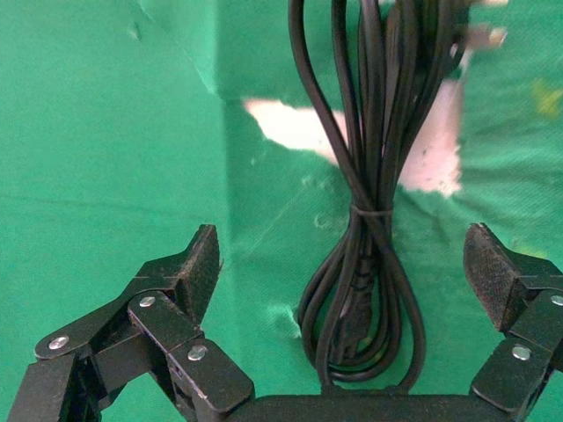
Question: Please give distance of the point at (456,270) from the point at (515,36). I need it in centimeters.
Answer: 10.6 centimetres

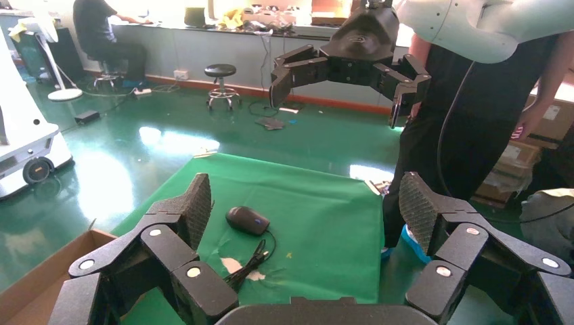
Question: Please give distance of the point at (166,124) from the black oval mouse at pixel (248,220). I need it in centimeters.
Answer: 261.8 centimetres

